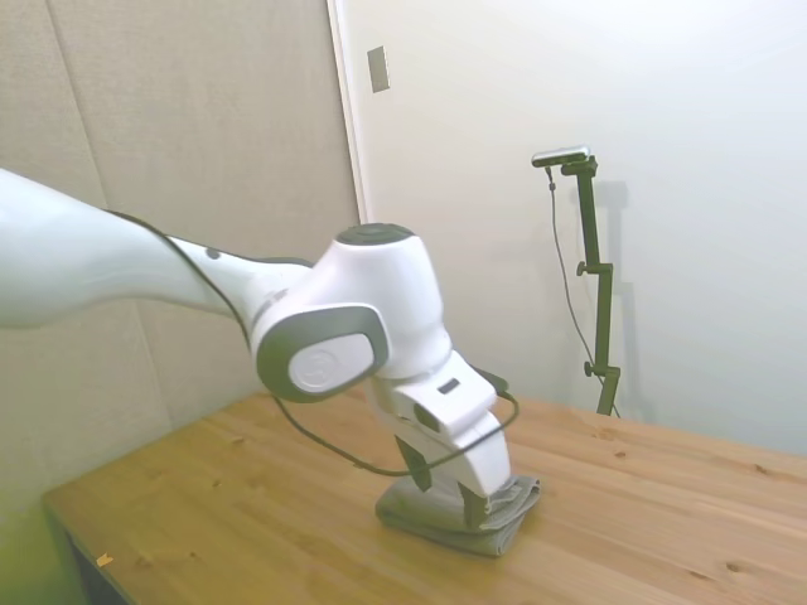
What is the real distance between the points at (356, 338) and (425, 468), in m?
0.272
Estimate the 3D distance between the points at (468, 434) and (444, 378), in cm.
5.4
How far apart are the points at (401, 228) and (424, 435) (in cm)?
21.6
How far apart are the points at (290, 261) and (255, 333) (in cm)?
11.5
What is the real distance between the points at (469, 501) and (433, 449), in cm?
6.6
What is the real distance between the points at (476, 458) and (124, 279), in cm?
33.5
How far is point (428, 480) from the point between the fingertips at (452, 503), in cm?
4.2
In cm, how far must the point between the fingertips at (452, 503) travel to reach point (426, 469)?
4.9
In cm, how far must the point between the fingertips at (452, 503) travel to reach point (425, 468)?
5.0
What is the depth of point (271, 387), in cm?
41.5
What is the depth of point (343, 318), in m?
0.402
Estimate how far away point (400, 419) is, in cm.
54.3
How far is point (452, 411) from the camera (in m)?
0.433
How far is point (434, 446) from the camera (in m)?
0.503
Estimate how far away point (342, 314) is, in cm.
40.3
